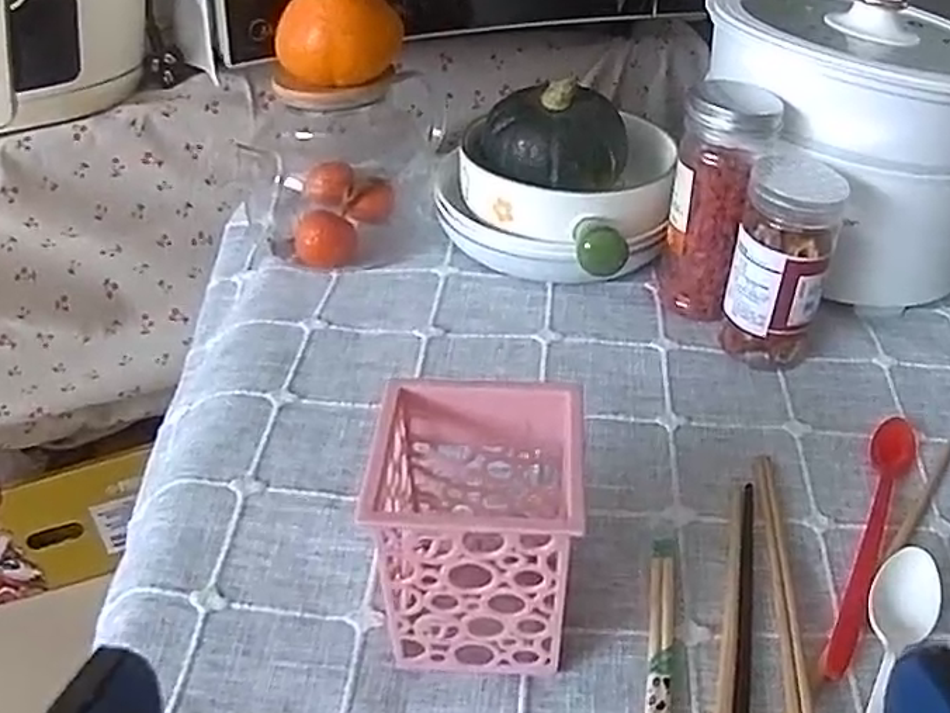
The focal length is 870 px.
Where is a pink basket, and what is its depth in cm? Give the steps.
Position in the image: (474, 488)
Opposite edges: (466, 671), (475, 383)
Size in the image = √((475 - 466)² + (671 - 383)²) = 288 px
Physical size ≈ 11.7 cm
Distance from the camera = focal length · physical size / size in the image = 870 · 11.7 / 288 = 35.3 cm
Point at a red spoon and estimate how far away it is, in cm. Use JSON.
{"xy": [895, 438], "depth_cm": 45.6}
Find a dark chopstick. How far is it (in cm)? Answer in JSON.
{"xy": [739, 692], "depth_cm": 33.6}
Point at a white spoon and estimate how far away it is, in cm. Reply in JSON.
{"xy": [904, 596], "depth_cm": 36.9}
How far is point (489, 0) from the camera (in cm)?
63.7
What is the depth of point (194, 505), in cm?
40.4
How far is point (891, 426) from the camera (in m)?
0.46
